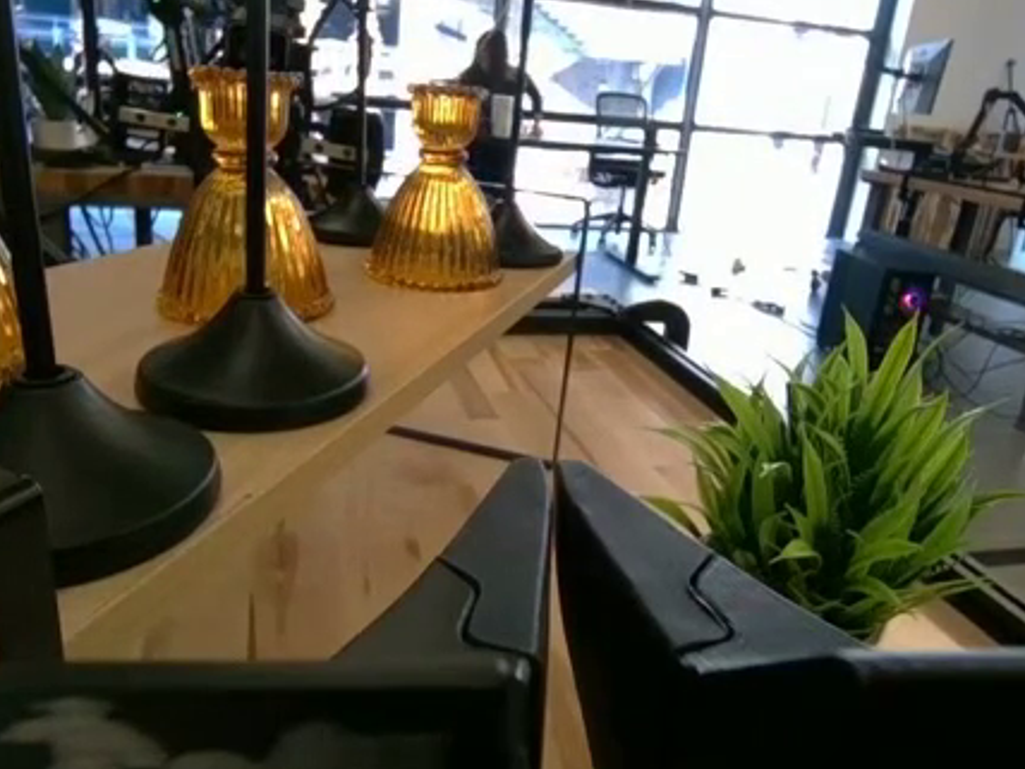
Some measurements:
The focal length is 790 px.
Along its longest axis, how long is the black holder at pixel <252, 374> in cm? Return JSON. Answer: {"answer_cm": 6.5}
